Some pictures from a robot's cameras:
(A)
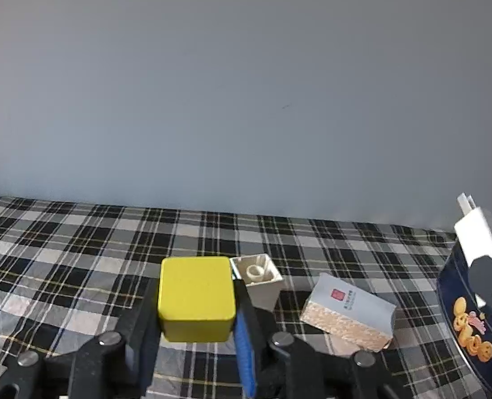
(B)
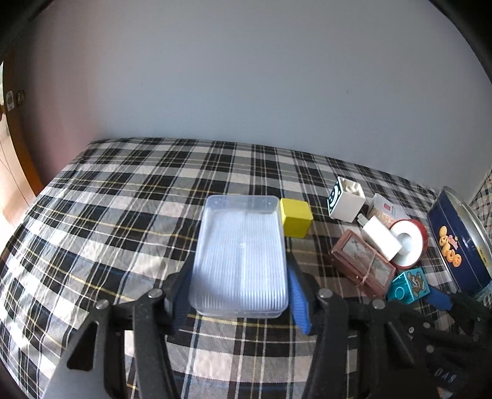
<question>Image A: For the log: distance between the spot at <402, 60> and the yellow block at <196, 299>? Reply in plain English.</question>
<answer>In the real scene, the spot at <402, 60> and the yellow block at <196, 299> are separated by 361 mm, point to point.</answer>
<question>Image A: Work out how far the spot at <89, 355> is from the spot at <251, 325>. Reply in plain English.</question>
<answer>The distance from the spot at <89, 355> to the spot at <251, 325> is 53 mm.</answer>
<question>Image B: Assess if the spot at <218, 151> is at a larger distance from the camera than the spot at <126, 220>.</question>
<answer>yes</answer>
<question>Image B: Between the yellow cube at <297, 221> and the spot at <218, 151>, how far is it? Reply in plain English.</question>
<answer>Measured point to point, the spot at <218, 151> and the yellow cube at <297, 221> are 184 mm apart.</answer>
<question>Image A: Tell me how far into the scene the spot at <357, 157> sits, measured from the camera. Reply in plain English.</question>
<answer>Seen from the camera, the spot at <357, 157> lies at a depth of 333 mm.</answer>
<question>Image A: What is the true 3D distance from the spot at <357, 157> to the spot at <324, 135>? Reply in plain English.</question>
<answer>The direct distance between the spot at <357, 157> and the spot at <324, 135> works out to 55 mm.</answer>
